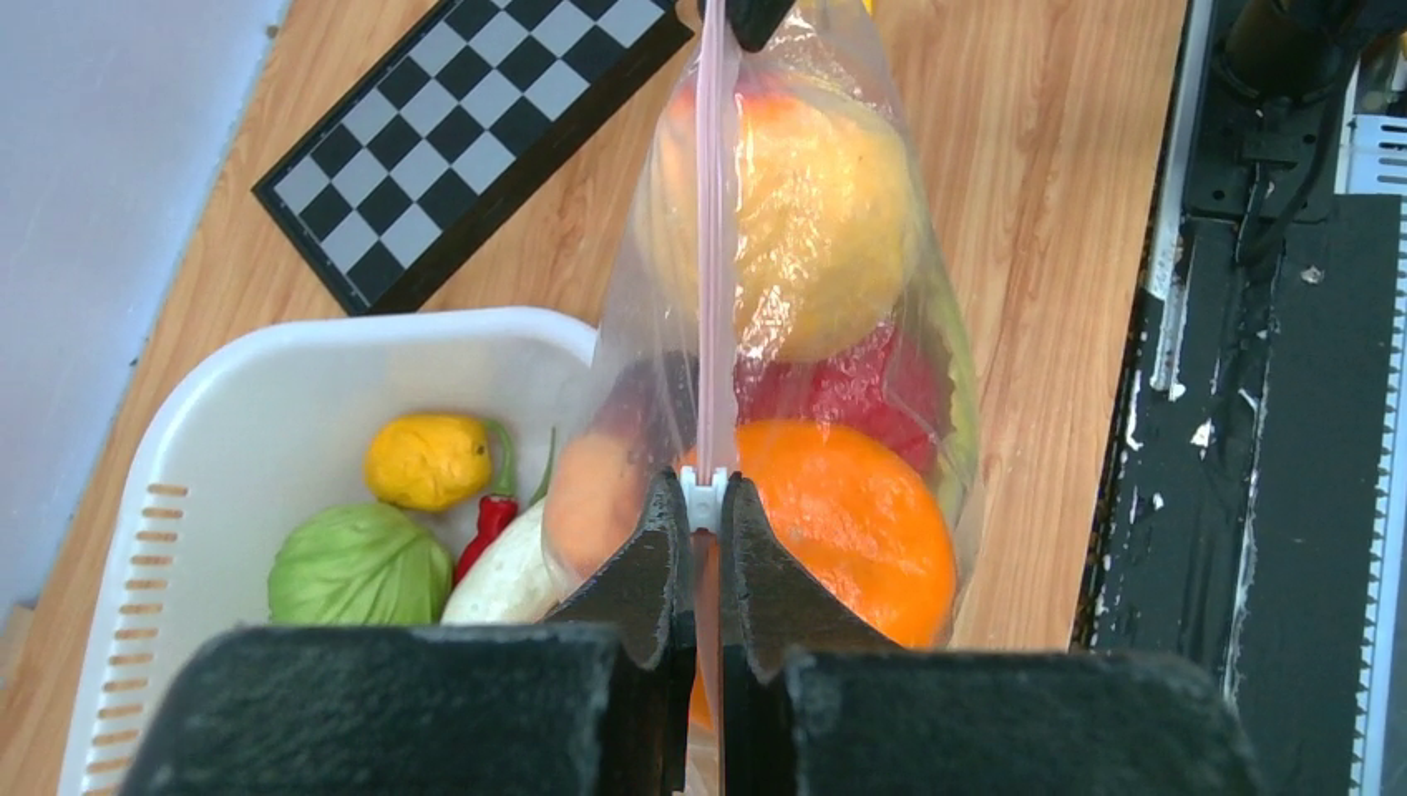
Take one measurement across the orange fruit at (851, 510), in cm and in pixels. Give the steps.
True size ≈ 6.1 cm
Endpoints: (763, 423), (949, 608)
Size in the image = √((949 - 763)² + (608 - 423)²) = 262 px
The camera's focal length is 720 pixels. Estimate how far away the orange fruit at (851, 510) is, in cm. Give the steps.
Depth = focal length · true size / size in the image = 720 · 6.1 / 262 = 16.8 cm
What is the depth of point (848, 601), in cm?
15.8
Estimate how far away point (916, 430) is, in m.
0.185
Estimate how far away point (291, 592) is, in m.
0.374
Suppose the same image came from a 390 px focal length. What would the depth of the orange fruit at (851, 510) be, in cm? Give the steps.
Depth = focal length · true size / size in the image = 390 · 6.1 / 262 = 9.1 cm
